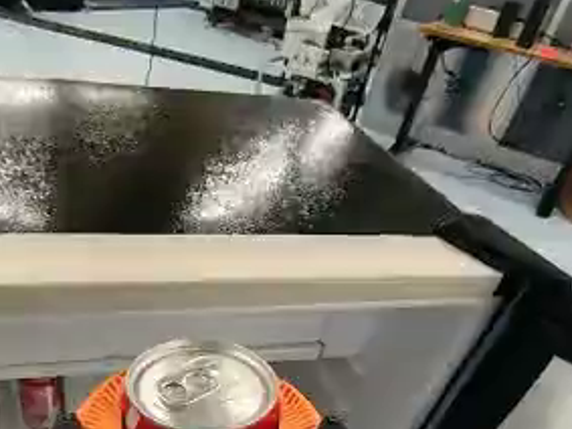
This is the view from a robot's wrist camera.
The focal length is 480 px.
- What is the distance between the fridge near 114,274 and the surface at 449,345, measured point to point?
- 272 mm.
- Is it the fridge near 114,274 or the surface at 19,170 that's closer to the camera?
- The fridge near 114,274.
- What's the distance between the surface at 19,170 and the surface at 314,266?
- 222 mm.
